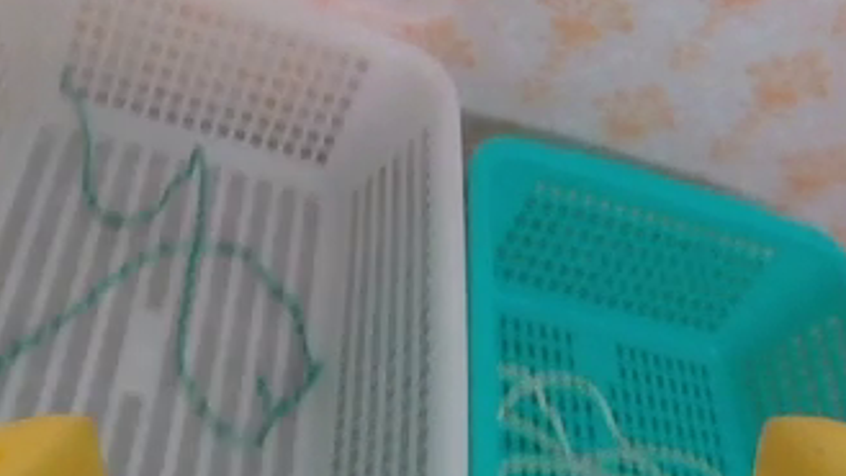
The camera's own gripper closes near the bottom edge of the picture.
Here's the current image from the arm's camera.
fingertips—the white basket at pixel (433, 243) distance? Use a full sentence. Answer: Measured at the fingertips, my distance to the white basket at pixel (433, 243) is 411 millimeters.
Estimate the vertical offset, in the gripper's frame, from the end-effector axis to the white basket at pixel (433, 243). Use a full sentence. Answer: The gripper's vertical error to the white basket at pixel (433, 243), expressed in its own frame, is 215 millimeters down.
